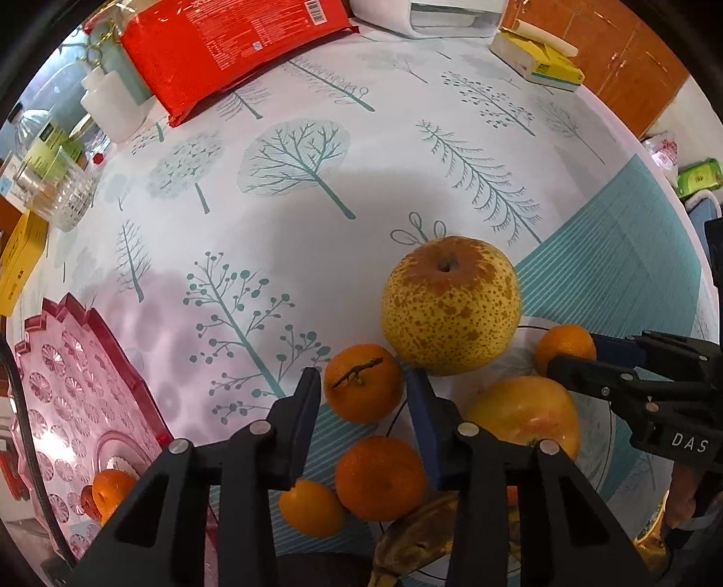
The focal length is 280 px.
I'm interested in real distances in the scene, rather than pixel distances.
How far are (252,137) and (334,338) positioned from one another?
0.194 m

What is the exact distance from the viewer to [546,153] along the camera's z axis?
211 millimetres

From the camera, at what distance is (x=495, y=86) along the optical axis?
0.806ft

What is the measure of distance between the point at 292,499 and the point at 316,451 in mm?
34

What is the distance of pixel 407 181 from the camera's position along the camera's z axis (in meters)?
0.192

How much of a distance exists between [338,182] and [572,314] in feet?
0.650

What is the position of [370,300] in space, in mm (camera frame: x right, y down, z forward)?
(5, 4, 165)

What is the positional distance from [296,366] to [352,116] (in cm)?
21.2

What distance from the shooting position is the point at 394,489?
0.103 metres

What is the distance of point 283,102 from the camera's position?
22.5 centimetres

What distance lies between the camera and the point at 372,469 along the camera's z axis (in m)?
0.107

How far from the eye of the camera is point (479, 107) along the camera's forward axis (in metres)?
0.227

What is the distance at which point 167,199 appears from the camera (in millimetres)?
192

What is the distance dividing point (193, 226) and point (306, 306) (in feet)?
0.374

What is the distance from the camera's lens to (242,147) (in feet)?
0.676

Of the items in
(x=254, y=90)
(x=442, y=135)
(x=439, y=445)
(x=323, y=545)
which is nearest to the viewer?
(x=439, y=445)

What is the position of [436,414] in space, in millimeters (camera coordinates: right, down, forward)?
(25, 40, 85)

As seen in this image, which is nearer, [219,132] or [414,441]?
[414,441]

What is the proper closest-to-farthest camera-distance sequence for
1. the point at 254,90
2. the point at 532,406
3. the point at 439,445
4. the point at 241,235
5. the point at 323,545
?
the point at 439,445
the point at 532,406
the point at 323,545
the point at 241,235
the point at 254,90

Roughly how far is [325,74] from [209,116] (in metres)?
0.137

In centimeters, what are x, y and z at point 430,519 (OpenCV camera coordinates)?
(3.3, 10.7, 9.7)

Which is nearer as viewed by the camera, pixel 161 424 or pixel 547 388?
pixel 161 424

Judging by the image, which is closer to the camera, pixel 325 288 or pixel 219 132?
pixel 325 288
